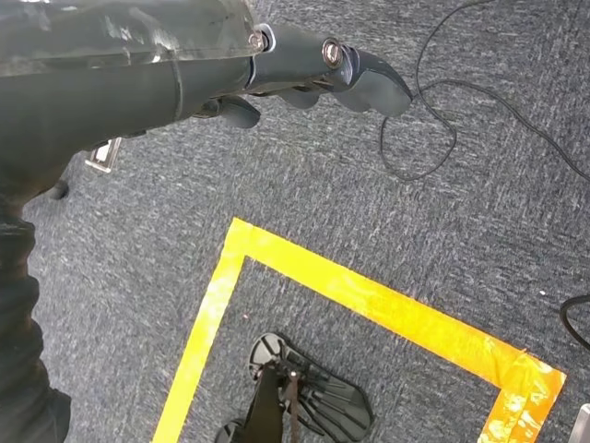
Along the camera's viewing axis, pixel (535, 41) is 54.2 cm out.
Of pixel (281, 233) and pixel (133, 410), the one sitting further away is pixel (133, 410).
In camera coordinates, pixel (358, 256) has a depth of 63.3 cm.
Pixel (358, 387) appears at a camera distance of 60.9 cm.
Pixel (208, 318) lies at roughly 77.0 cm from the camera.
The z-distance from the camera to pixel (527, 335) is 51.0 cm.
The segment joining pixel (133, 410) and pixel (358, 256) has a length of 59.9 cm.
